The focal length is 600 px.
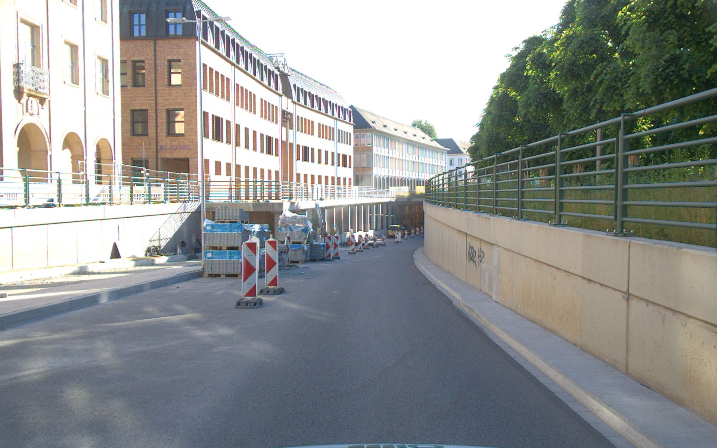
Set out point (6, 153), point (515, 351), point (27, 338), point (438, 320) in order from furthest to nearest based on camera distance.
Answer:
point (6, 153), point (438, 320), point (27, 338), point (515, 351)

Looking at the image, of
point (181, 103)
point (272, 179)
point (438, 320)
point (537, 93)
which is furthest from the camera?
point (272, 179)

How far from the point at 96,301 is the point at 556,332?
332 inches

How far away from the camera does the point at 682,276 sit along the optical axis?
4.87 metres

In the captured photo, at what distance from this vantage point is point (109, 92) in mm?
35734

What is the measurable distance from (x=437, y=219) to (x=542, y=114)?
604 inches

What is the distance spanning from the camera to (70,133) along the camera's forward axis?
103 ft

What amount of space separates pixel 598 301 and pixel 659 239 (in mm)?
892

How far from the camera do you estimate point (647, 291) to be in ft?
17.9

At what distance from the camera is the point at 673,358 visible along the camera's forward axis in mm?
5014

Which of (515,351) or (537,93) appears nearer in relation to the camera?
(515,351)

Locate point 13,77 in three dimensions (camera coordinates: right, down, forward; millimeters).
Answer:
(-15484, -6001, 26608)

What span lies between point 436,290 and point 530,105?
18.5 meters

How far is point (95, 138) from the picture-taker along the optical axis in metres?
34.0

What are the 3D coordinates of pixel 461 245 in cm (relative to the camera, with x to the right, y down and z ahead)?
(272, 67, 1698)

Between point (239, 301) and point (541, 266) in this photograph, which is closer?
point (541, 266)

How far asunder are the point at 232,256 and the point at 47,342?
34.5 feet

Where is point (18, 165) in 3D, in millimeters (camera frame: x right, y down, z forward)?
(-15458, -2327, 26913)

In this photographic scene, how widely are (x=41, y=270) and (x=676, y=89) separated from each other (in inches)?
770

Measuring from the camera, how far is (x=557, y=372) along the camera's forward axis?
6.13 m

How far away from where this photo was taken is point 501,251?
11.1 meters

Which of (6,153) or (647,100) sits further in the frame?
(6,153)

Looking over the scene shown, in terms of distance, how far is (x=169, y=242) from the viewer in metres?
31.9
